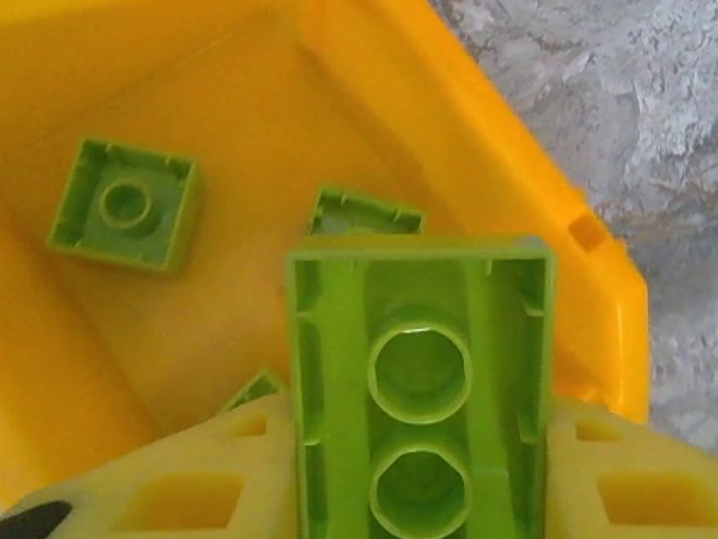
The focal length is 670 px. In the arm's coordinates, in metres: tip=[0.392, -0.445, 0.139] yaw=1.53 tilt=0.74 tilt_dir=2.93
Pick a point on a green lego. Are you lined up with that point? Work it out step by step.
Green lego: pixel (420, 355)
Going straight down, the gripper lands at: (420, 438)
Offset right in the image ≈ -0.002 m
Offset up in the image ≈ 0.011 m
Image right, in the arm's axes = (cos(yaw), sin(yaw)) = (cos(1.53), sin(1.53)) = (0.041, 0.999)
Image up, in the arm's axes = (-sin(yaw), cos(yaw)) = (-0.999, 0.041)
Move = offset right * image right + offset up * image up = -0.002 * (0.041, 0.999) + 0.011 * (-0.999, 0.041) = (-0.011, -0.002) m
Target = tip + move = (0.392, -0.445) + (-0.011, -0.002) = (0.381, -0.447) m
Distance to move = sqrt((-0.011)^2 + (-0.002)^2) = 0.011 m
Lined up (within 0.02 m)? 0.011 < 0.02, so yes
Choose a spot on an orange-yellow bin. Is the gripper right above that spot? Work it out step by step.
Orange-yellow bin: pixel (428, 101)
Going straight down, the gripper lands at: (420, 438)
Offset right in the image ≈ 0.009 m
Offset up in the image ≈ 0.069 m
Image right, in the arm's axes = (cos(yaw), sin(yaw)) = (cos(1.53), sin(1.53)) = (0.041, 0.999)
Image up, in the arm's axes = (-sin(yaw), cos(yaw)) = (-0.999, 0.041)
Move = offset right * image right + offset up * image up = 0.009 * (0.041, 0.999) + 0.069 * (-0.999, 0.041) = (-0.069, 0.012) m
Target = tip + move = (0.392, -0.445) + (-0.069, 0.012) = (0.323, -0.433) m
Distance to move = sqrt((-0.069)^2 + 0.012^2) = 0.070 m
Lined up (within 0.02 m)? 0.070 >= 0.02, so no
